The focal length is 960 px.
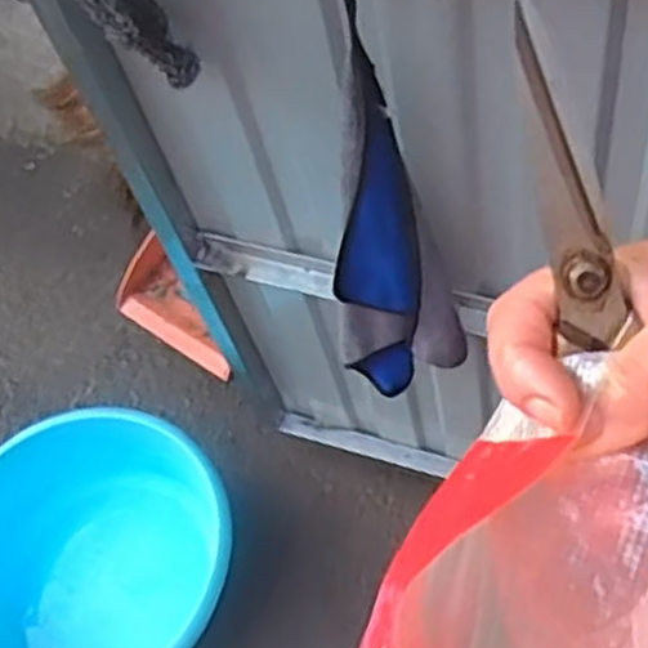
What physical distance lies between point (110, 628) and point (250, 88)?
900 millimetres

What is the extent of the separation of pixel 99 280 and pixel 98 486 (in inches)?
15.66

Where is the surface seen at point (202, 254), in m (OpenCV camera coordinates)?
(-0.126, -0.074, 1.017)

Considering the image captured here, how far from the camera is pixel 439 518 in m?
0.285

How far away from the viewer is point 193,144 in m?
0.869

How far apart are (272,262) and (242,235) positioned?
41mm

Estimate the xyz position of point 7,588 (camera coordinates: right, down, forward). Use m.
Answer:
(-0.444, 0.370, 1.420)

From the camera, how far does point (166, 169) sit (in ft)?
3.011

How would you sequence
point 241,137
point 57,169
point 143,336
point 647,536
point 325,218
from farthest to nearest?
point 57,169 > point 143,336 > point 325,218 > point 241,137 > point 647,536

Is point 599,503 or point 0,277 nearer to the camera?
point 599,503

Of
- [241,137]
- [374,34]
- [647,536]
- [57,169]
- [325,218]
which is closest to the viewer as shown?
[647,536]

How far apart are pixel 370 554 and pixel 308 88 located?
85.4 cm

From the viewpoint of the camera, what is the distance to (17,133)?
1.913 metres

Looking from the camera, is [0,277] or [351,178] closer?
[351,178]

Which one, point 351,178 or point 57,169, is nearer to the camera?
point 351,178

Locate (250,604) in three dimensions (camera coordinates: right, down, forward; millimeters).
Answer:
(-102, 398, 1403)

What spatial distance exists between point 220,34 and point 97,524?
947 mm

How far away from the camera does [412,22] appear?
2.162ft

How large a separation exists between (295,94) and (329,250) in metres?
0.226

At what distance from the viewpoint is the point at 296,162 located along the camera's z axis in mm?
862

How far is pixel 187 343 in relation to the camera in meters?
1.631

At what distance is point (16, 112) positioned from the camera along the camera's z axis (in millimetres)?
1911

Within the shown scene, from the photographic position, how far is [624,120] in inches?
27.88
